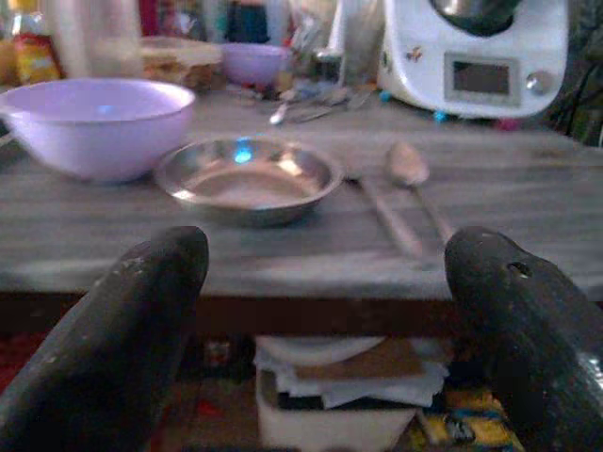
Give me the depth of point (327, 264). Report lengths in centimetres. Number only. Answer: 26.2
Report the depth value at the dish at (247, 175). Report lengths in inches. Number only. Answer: 13.5
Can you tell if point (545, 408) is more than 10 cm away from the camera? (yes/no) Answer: no
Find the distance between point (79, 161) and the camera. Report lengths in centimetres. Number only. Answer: 27.8
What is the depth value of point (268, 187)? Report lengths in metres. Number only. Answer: 0.336
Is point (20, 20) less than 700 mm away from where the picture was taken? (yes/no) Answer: yes
